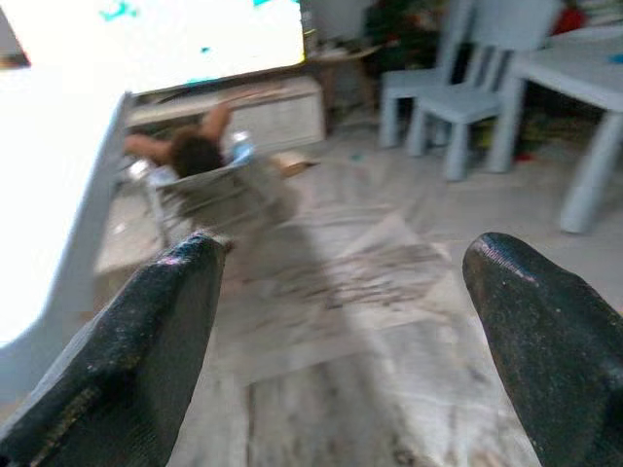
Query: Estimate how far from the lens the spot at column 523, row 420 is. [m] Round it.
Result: Estimated at 0.08 m.
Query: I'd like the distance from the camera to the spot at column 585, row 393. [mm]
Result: Its depth is about 60 mm.
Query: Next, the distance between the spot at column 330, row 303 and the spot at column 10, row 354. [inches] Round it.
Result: ~38 in
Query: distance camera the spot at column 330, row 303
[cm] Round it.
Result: Maybe 114 cm.
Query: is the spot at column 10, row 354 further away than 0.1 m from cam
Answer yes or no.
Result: yes
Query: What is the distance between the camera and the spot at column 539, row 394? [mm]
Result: Depth: 71 mm.
